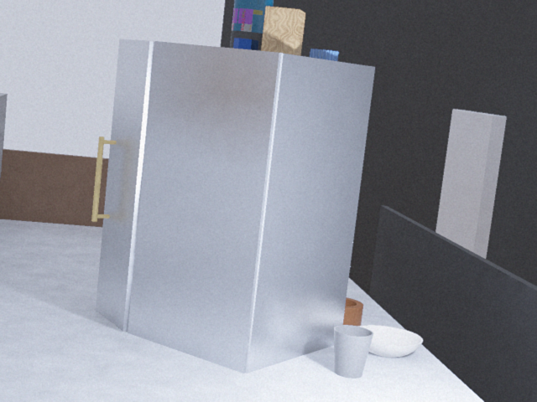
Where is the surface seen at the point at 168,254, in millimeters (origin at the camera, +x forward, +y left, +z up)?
(1712, 185, -99)

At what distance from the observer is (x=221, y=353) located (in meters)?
1.65

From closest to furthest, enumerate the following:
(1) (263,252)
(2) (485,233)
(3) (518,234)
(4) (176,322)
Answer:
1. (1) (263,252)
2. (4) (176,322)
3. (2) (485,233)
4. (3) (518,234)

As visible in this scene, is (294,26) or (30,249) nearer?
(294,26)

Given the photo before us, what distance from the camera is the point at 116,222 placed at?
5.993 feet

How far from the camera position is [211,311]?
1.66m

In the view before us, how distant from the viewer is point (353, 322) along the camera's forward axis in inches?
78.27

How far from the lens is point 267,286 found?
5.341 ft

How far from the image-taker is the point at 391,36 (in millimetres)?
5904

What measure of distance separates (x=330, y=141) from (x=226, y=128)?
211mm

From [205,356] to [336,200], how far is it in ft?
1.27

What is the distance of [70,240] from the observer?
260.0 centimetres

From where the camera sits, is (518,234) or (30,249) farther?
(518,234)

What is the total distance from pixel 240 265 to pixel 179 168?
21.9cm

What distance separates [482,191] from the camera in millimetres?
4579

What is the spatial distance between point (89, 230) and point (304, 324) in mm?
1202

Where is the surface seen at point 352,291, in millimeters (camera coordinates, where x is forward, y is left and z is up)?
(2356, -215, -232)
